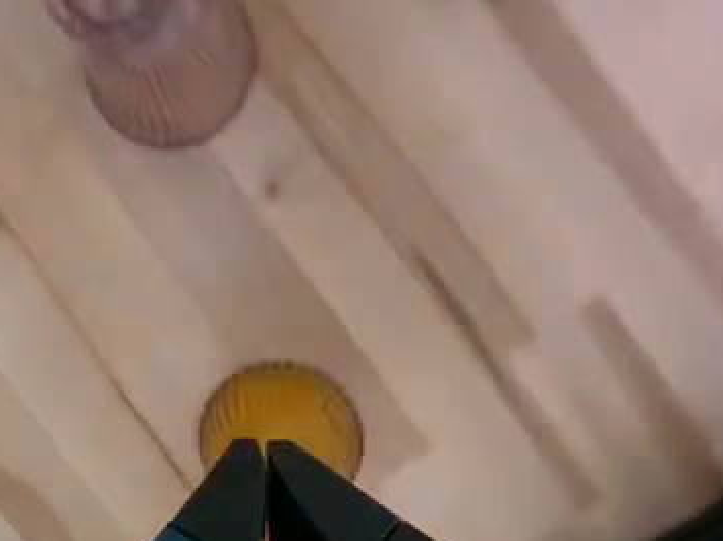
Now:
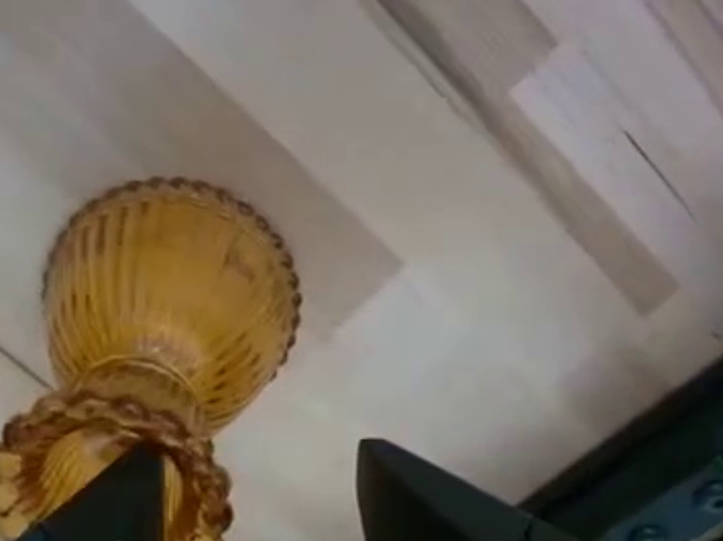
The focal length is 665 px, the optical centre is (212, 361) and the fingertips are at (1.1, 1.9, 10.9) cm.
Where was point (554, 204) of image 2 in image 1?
[529, 431]
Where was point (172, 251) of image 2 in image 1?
[290, 406]
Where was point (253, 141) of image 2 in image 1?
[349, 350]
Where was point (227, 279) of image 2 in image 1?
[320, 429]
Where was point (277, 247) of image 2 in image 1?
[355, 418]
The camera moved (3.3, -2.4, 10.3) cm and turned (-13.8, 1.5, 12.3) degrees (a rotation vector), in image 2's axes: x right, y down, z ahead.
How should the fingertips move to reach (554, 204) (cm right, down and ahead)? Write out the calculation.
In image 1: (529, 431)
Lens distortion: small
With the camera's turn undone = (529, 431) rotated by (13.8, -1.5, -12.3) degrees = (503, 203)
Shift in x = 503 - 554 = -51 px
Pixels from centre = 503 - 212 = 291 px
Depth = (focal length * move right - pixels from centre * move ahead) / shift = (665 * 3.3 - 291 * 10.3) / (-51) = (2194.5 - 2997.3) / (-51) = -802.8 / (-51) = 15.7 cm
Right of the camera = (x - centre x) * depth / focal length = (554 - 212) * 15.7 / 665 = 8.1 cm
Down from the camera = (y - centre y) * depth / focal length = (204 - 361) * 15.7 / 665 = -3.7 cm
Offset = (right, down, depth) - fingertips = (8.1, -3.7, 15.7) - (1.1, 1.9, 10.9) = (7.0, -5.6, 4.8) cm
Between the fingers? no
